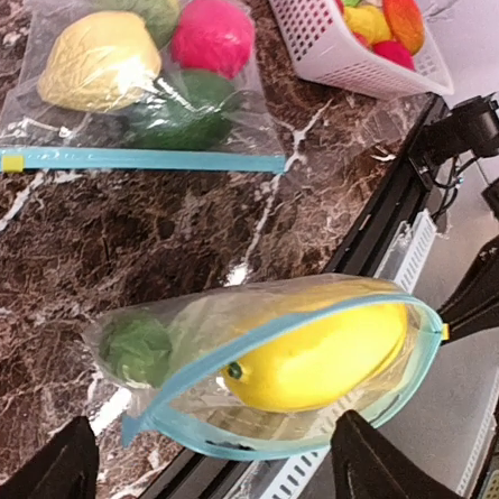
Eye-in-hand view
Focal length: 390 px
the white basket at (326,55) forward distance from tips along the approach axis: 13.0 in
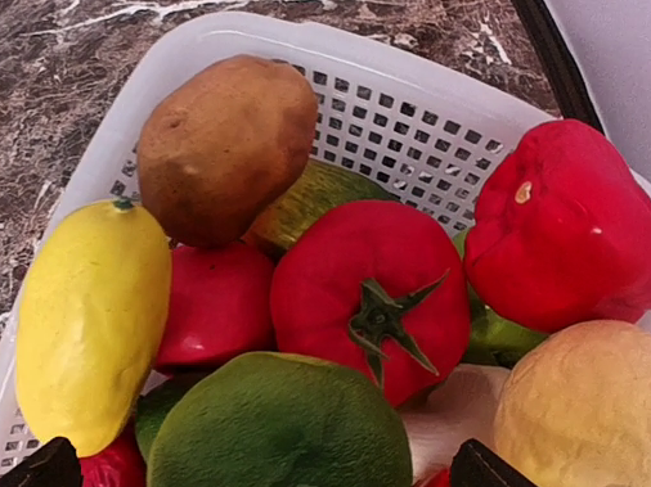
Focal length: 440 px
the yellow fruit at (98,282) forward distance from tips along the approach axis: 1.8 in
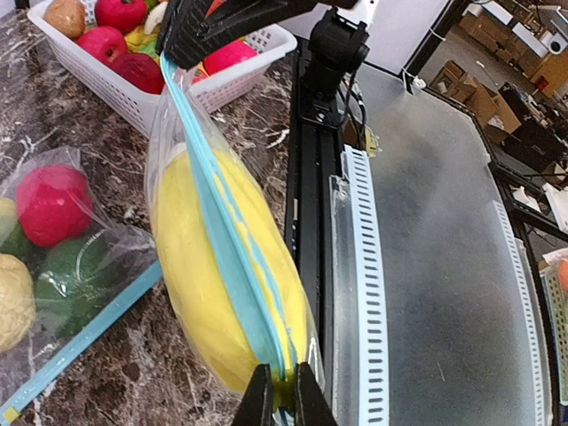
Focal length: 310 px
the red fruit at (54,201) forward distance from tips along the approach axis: 4.7 in
